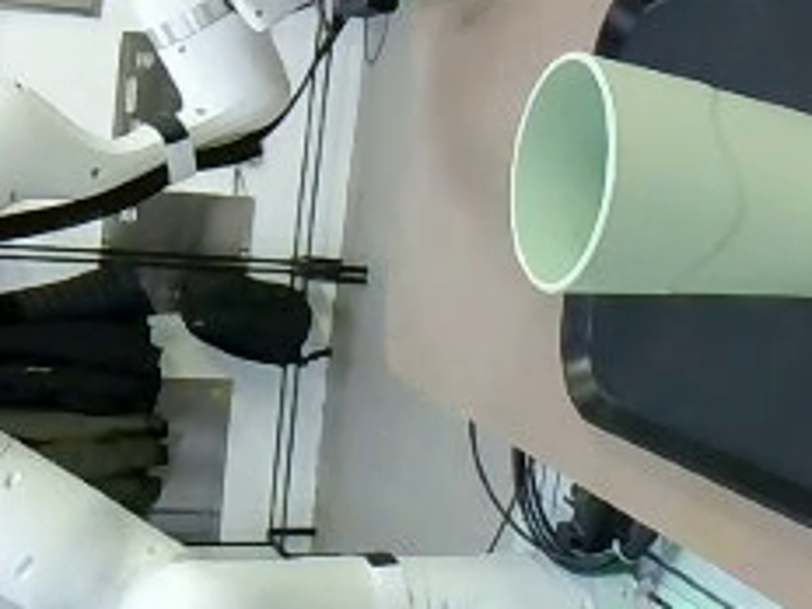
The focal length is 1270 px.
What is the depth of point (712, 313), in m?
0.643
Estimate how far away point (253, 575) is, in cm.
96.2
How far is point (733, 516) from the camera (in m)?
0.621
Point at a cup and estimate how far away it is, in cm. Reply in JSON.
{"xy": [656, 187], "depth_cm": 41.5}
